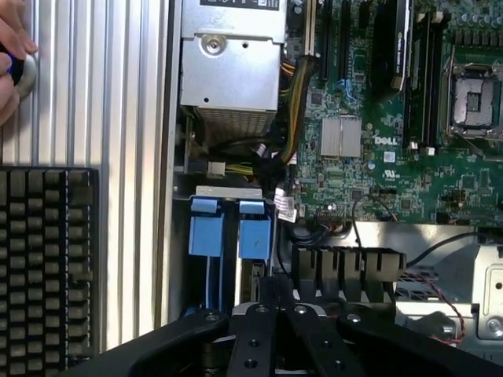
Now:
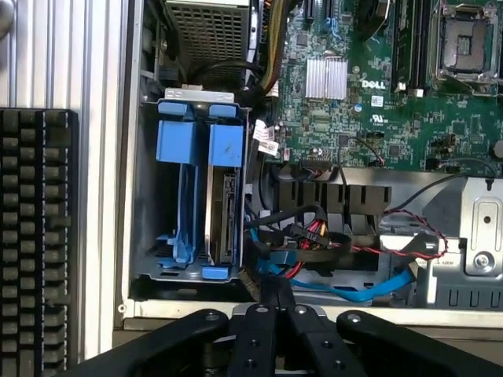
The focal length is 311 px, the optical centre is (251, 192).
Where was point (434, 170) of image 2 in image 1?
[444, 224]
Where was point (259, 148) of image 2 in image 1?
[279, 216]
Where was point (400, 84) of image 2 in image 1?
[412, 143]
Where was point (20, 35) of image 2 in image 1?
[42, 93]
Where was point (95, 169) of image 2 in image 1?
[115, 222]
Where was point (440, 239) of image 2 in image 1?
[457, 321]
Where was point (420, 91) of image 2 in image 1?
[432, 149]
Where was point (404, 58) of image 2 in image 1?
[416, 118]
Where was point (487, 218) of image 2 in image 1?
[499, 284]
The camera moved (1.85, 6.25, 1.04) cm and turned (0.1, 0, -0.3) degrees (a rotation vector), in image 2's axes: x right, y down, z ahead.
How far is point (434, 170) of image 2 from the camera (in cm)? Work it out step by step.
Same point in image 1: (444, 224)
Lens distortion: small
Without the rotation = (444, 224) rotated by (-0.1, 0, 0.3) degrees = (444, 226)
Parallax in y = 226 - 170 = 56 px
Pixels from centre = 226 - 192 = 34 px
Depth = (focal length * move down - pixels from centre * move ahead) / parallax = (311 * 6.25 - 34 * 1.04) / 56 = (1943.75 - 35.36) / 56 = 1908.39 / 56 = 34.1 cm
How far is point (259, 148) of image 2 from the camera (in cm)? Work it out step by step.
Same point in image 1: (279, 216)
Lens distortion: small
Without the rotation = (279, 216) rotated by (-0.1, 0, 0.3) degrees = (279, 217)
Parallax in y = 217 - 148 = 69 px
Pixels from centre = 217 - 192 = 25 px
Depth = (focal length * move down - pixels from centre * move ahead) / parallax = (311 * 6.25 - 25 * 1.04) / 69 = (1943.75 - 26) / 69 = 1917.75 / 69 = 27.8 cm
